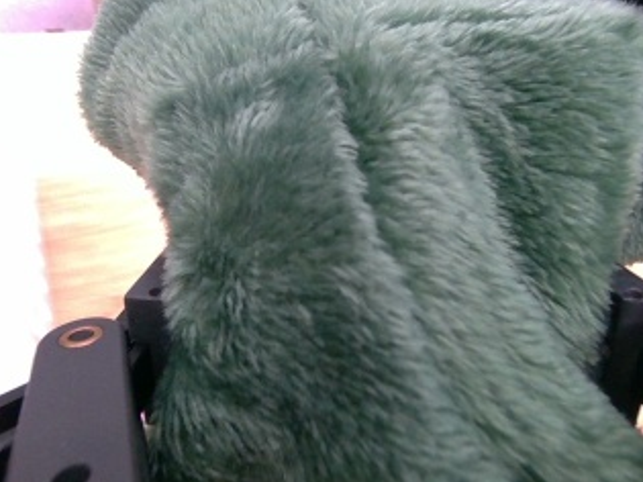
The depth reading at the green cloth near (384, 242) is 2.5 in.
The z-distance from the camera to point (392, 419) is 2.4 in.
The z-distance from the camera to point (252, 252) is 2.6 in.
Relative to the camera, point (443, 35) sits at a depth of 2.6 in.
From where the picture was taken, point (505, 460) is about 2.3 in away.
